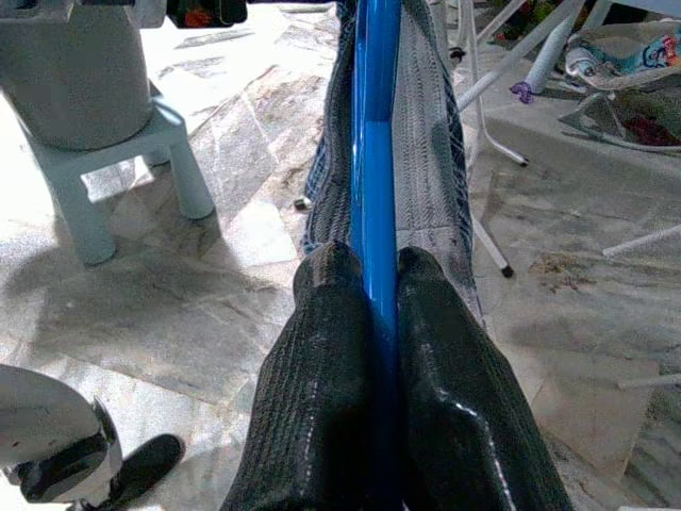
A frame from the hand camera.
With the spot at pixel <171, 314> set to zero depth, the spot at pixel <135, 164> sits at 23.5 cm.
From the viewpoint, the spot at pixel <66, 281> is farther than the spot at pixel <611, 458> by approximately 14.9 cm.
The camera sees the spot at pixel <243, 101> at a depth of 133.5 cm.
